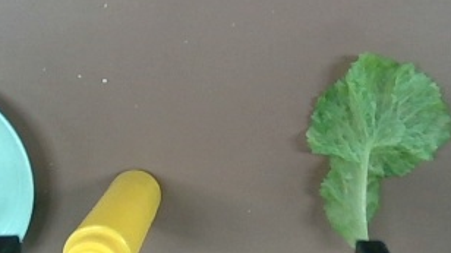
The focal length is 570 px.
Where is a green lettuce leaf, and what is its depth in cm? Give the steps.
Position in the image: (381, 123)
Endpoints: (320, 195), (421, 72)
Size in pixels = √((421 - 320)² + (195 - 72)²) = 159 px
Real size ≈ 14.1 cm
Distance from the camera = focal length · real size / size in pixels = 570 · 14.1 / 159 = 50.5 cm
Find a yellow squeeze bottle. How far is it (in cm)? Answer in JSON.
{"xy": [101, 249], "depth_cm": 37.3}
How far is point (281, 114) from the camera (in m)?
0.512
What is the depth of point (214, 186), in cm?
51.9
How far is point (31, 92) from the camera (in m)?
0.514
